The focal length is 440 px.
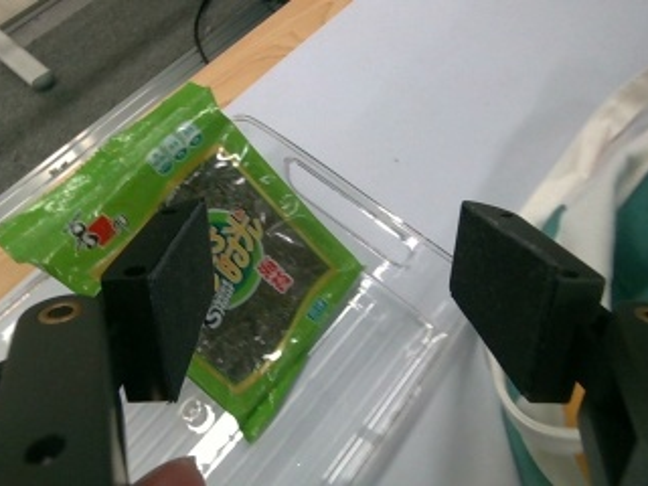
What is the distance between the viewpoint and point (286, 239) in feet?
0.771

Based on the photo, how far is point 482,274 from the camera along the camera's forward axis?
0.099 meters

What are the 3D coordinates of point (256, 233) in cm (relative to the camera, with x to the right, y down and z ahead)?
(-3.6, -0.5, 22.7)

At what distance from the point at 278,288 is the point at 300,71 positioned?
0.206m

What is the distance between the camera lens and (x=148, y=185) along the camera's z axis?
0.198 meters

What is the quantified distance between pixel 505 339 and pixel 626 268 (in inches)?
6.84

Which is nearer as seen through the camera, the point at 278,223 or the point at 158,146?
the point at 158,146

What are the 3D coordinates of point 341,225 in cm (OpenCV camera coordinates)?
(1.1, -1.1, 29.4)

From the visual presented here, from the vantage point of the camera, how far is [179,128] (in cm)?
20.5

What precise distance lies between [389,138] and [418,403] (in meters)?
0.186

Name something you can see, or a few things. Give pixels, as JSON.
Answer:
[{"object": "clear plastic tray", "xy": [371, 327]}, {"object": "green seaweed snack packet", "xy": [221, 274]}]

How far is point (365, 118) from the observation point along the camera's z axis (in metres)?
0.336

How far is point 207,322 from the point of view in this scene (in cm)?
21.4

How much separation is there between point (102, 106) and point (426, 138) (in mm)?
1111

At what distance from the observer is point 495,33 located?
38.3 centimetres

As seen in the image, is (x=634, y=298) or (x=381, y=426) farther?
(x=381, y=426)

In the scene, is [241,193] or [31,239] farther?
[241,193]

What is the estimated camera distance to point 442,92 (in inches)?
13.81
